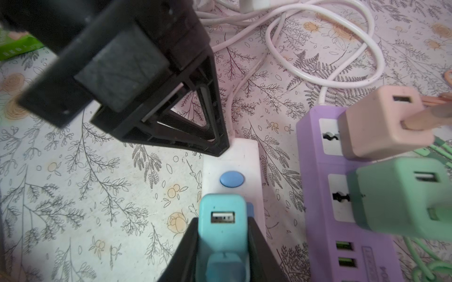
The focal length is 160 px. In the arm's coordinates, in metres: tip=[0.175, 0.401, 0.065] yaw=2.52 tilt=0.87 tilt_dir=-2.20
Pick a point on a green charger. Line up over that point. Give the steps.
Green charger: pixel (401, 189)
Where the gripper would land: (221, 227)
Offset right in the picture ≈ 0.101 m
Offset up in the picture ≈ 0.018 m
Picture right, in the arm's axes = (cos(yaw), sin(yaw)) = (cos(2.52), sin(2.52)) = (-0.813, 0.582)
Picture up, in the arm's axes = (-sin(yaw), cos(yaw)) = (-0.582, -0.813)
Move = offset right × picture right + offset up × picture up = 0.101 × (-0.813, 0.582) + 0.018 × (-0.582, -0.813) = (-0.093, 0.044) m
Target = tip + move = (0.175, 0.401) + (-0.093, 0.044) = (0.082, 0.445) m
Length of the move = √((-0.093)² + 0.044²) = 0.103 m
Lined up before moving (within 0.02 m)? 0.103 ≥ 0.02, so no
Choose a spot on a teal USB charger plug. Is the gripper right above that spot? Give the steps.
Teal USB charger plug: pixel (222, 256)
Where the gripper would land: (221, 227)
Offset right in the picture ≈ 0.001 m
Offset up in the picture ≈ -0.009 m
Picture right, in the arm's axes = (cos(yaw), sin(yaw)) = (cos(2.52), sin(2.52)) = (-0.813, 0.582)
Picture up, in the arm's axes = (-sin(yaw), cos(yaw)) = (-0.582, -0.813)
Move = offset right × picture right + offset up × picture up = 0.001 × (-0.813, 0.582) + (-0.009) × (-0.582, -0.813) = (0.004, 0.008) m
Target = tip + move = (0.175, 0.401) + (0.004, 0.008) = (0.179, 0.409) m
Length of the move = √(0.004² + 0.008²) = 0.009 m
Lined up (within 0.02 m)? 0.009 < 0.02, so yes
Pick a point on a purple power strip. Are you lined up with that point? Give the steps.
Purple power strip: pixel (374, 256)
Where the gripper would land: (221, 227)
Offset right in the picture ≈ 0.110 m
Offset up in the picture ≈ -0.021 m
Picture right, in the arm's axes = (cos(yaw), sin(yaw)) = (cos(2.52), sin(2.52)) = (-0.813, 0.582)
Picture up, in the arm's axes = (-sin(yaw), cos(yaw)) = (-0.582, -0.813)
Move = offset right × picture right + offset up × picture up = 0.110 × (-0.813, 0.582) + (-0.021) × (-0.582, -0.813) = (-0.077, 0.081) m
Target = tip + move = (0.175, 0.401) + (-0.077, 0.081) = (0.098, 0.482) m
Length of the move = √((-0.077)² + 0.081²) = 0.112 m
Lined up (within 0.02 m)? 0.112 ≥ 0.02, so no
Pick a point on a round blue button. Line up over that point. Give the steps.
Round blue button: pixel (231, 179)
Where the gripper would land: (221, 227)
Offset right in the picture ≈ 0.009 m
Offset up in the picture ≈ 0.031 m
Picture right, in the arm's axes = (cos(yaw), sin(yaw)) = (cos(2.52), sin(2.52)) = (-0.813, 0.582)
Picture up, in the arm's axes = (-sin(yaw), cos(yaw)) = (-0.582, -0.813)
Move = offset right × picture right + offset up × picture up = 0.009 × (-0.813, 0.582) + 0.031 × (-0.582, -0.813) = (-0.025, -0.020) m
Target = tip + move = (0.175, 0.401) + (-0.025, -0.020) = (0.150, 0.381) m
Length of the move = √((-0.025)² + (-0.020)²) = 0.032 m
Lined up before moving (within 0.02 m)? 0.032 ≥ 0.02, so no
